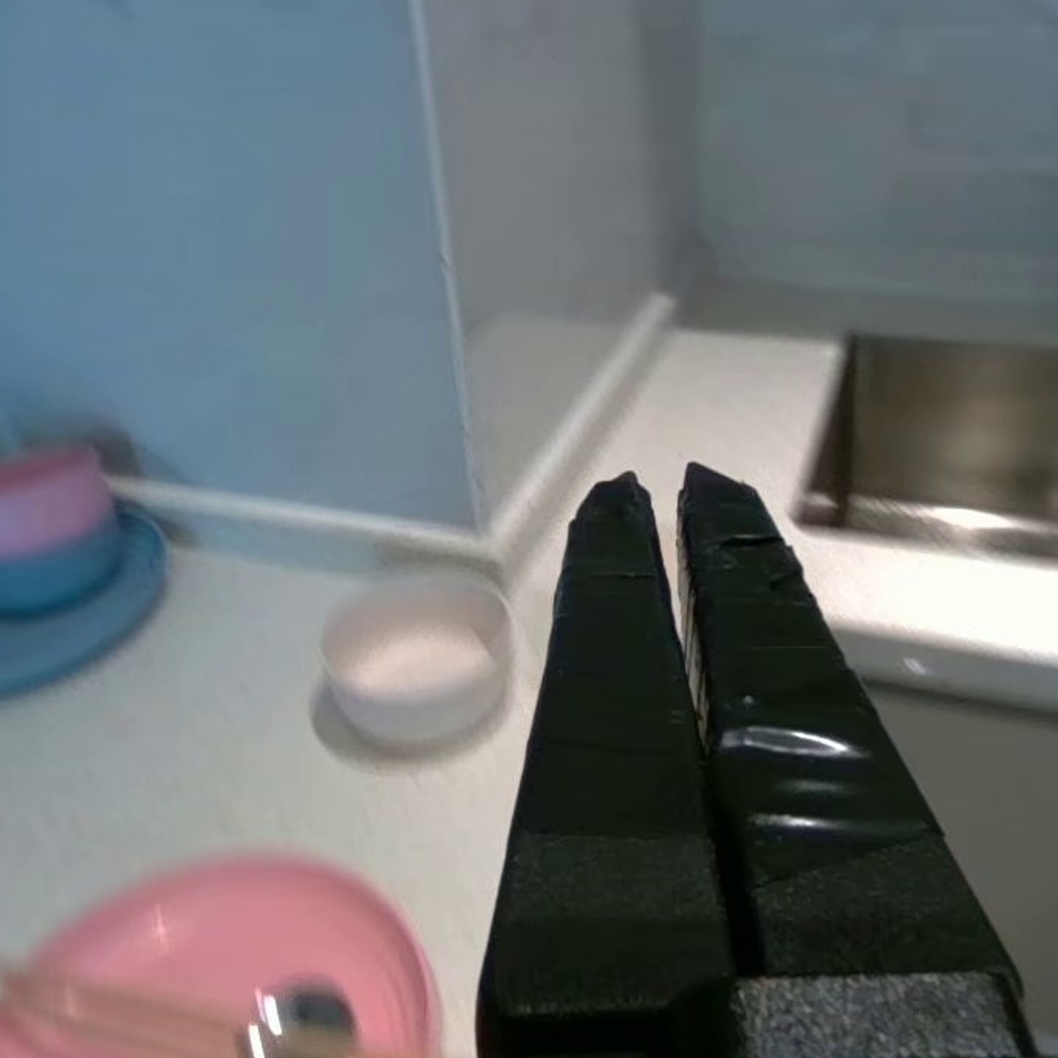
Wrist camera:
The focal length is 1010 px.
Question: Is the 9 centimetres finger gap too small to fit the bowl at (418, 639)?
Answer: Yes

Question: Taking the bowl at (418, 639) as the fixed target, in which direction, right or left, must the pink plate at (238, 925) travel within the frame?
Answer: Right

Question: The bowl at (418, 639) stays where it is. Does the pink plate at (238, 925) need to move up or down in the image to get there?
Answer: Up

